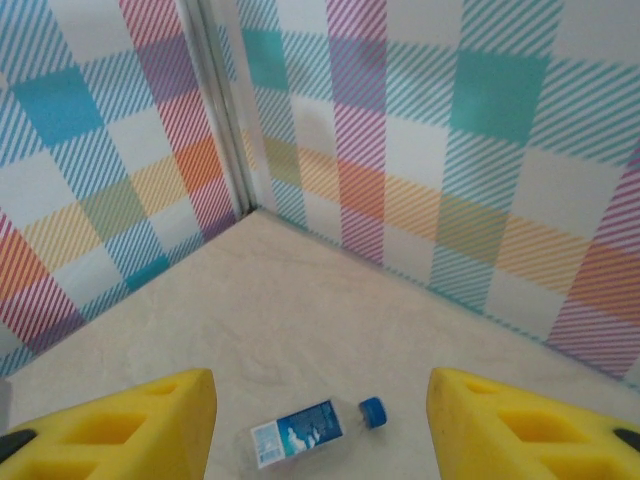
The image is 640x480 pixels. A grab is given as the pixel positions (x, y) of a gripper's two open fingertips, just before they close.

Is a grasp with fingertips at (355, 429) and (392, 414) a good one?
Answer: Yes

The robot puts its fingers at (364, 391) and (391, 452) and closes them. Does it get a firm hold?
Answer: Yes

